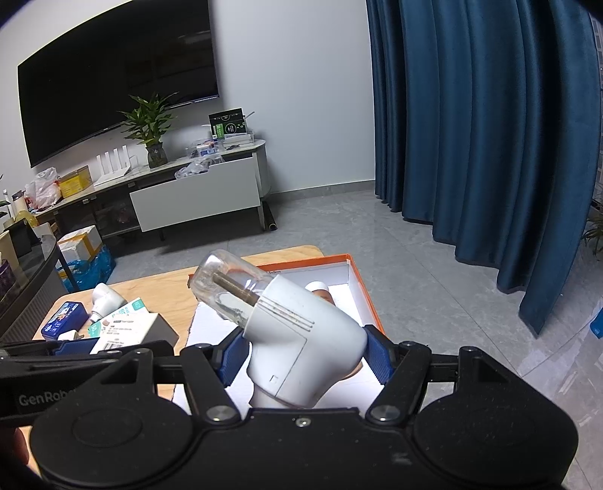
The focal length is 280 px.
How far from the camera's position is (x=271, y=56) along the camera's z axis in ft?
4.112

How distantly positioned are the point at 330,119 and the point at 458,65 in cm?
88.0

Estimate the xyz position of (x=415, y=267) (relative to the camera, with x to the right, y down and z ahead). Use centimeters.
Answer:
(45.2, 0.7, 107.5)

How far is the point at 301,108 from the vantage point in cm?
146.0

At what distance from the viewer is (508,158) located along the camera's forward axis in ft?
2.438

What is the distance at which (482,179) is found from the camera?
847 millimetres

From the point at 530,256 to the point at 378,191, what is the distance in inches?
41.72

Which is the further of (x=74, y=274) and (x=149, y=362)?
(x=74, y=274)

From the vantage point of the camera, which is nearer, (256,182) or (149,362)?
(149,362)

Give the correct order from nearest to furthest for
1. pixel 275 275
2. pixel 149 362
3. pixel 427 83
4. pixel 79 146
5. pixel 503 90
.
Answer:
pixel 149 362 < pixel 275 275 < pixel 503 90 < pixel 427 83 < pixel 79 146

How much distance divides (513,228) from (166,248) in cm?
161.2

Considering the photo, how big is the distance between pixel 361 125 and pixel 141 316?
5.661 feet

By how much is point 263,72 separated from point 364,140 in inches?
29.44

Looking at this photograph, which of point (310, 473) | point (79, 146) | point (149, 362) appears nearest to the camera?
point (310, 473)

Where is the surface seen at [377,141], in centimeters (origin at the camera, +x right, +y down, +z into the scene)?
(43.4, -73.9, 151.3)

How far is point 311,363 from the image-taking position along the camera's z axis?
0.369 ft

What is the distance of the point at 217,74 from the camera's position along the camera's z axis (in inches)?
49.70

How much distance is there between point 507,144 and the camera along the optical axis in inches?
28.51

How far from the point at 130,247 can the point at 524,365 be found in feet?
6.450

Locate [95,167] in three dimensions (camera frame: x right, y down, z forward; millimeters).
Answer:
(-1299, -617, 1319)

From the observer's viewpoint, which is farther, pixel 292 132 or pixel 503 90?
pixel 292 132

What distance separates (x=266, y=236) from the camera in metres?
1.409

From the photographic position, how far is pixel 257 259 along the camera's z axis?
488mm
